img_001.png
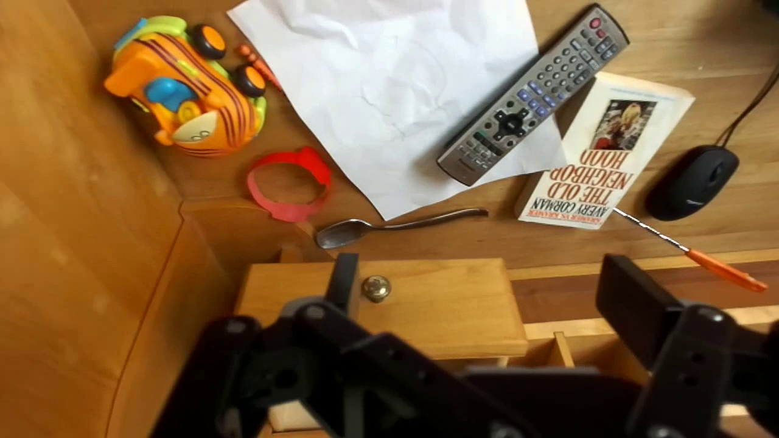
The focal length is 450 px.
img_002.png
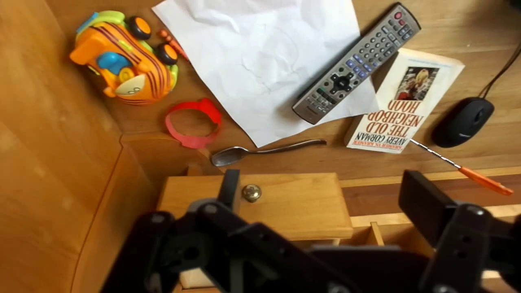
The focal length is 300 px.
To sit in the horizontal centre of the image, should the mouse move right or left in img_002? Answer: left
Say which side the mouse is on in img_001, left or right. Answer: right
